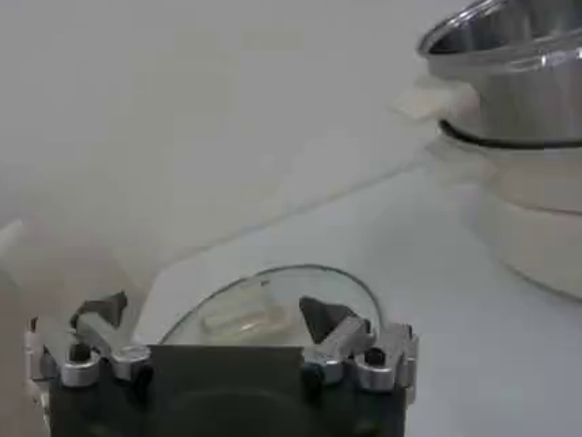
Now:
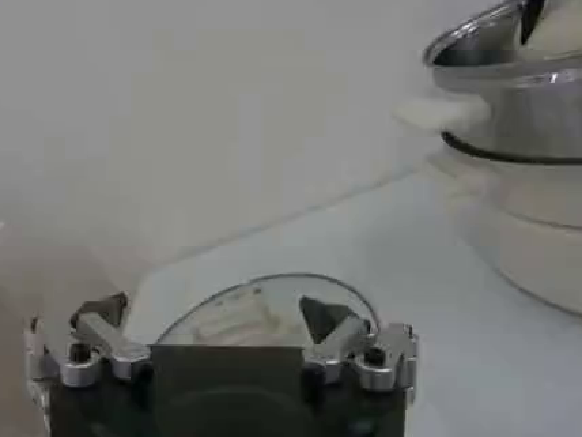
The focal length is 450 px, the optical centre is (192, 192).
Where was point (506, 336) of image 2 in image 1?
[508, 324]
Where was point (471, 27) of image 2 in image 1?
[468, 15]
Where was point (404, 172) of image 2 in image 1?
[415, 162]
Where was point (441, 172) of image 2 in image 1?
[438, 160]
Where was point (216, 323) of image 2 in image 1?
[224, 316]
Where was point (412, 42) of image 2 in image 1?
[418, 32]
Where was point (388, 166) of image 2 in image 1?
[398, 157]
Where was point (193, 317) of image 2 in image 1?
[202, 311]
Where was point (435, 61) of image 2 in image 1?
[430, 51]
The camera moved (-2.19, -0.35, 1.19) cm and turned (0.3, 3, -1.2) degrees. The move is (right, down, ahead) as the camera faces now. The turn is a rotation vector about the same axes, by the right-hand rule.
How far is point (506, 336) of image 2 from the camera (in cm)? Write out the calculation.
Same point in image 1: (508, 324)
Lens distortion: small
Corrected for the turn = (508, 324) rotated by (-0.3, -3, 1.2) degrees = (472, 328)
Shift in x = 472 − 506 = -34 px
Pixels from centre = 472 − 192 = 280 px
Depth = (focal length × move right − pixels from centre × move ahead) / shift = (450 × (-2.19) − 280 × 1.19) / (-34) = (-985.5 − 333.2) / (-34) = -1318.7 / (-34) = 38.8 cm
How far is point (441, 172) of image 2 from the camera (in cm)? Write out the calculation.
Same point in image 1: (438, 160)
Lens distortion: small
Corrected for the turn = (438, 160) rotated by (-0.3, -3, 1.2) degrees = (409, 168)
Shift in x = 409 − 441 = -32 px
Pixels from centre = 409 − 192 = 217 px
Depth = (focal length × move right − pixels from centre × move ahead) / shift = (450 × (-2.19) − 217 × 1.19) / (-32) = (-985.5 − 258.23) / (-32) = -1243.73 / (-32) = 38.9 cm
